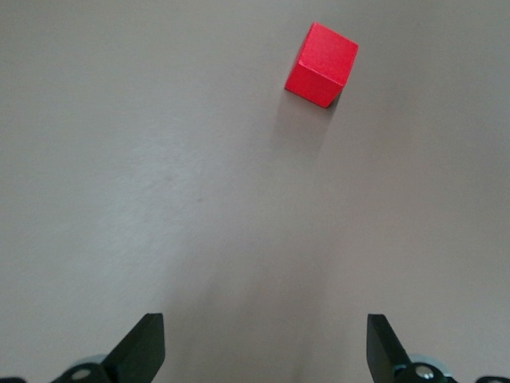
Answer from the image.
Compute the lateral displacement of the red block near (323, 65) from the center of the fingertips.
Right 42 millimetres
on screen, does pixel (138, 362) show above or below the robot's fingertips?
Below
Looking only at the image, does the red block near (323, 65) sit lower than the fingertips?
No
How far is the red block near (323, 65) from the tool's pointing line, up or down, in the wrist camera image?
Up 161 millimetres
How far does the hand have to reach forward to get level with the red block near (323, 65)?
~157 millimetres
